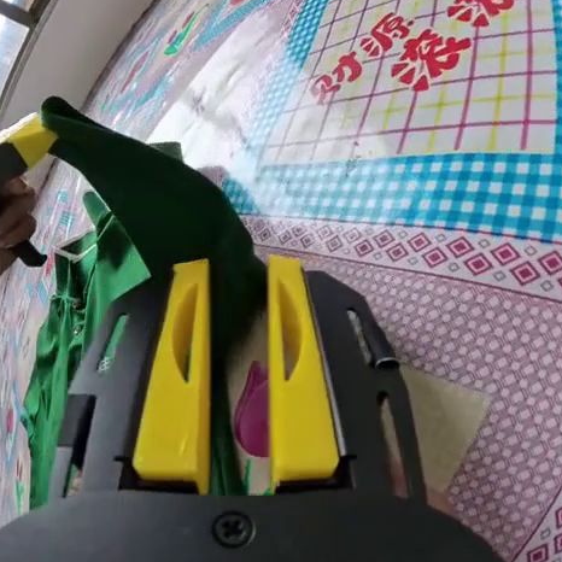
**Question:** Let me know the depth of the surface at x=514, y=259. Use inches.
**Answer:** 4.8

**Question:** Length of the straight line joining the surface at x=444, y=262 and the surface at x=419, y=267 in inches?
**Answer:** 0.5

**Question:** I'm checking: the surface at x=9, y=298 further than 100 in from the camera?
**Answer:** no

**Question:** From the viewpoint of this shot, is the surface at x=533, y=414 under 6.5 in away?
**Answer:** yes

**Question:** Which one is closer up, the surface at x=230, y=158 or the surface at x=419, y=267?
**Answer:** surface at x=419, y=267

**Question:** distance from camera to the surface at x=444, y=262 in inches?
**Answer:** 5.6

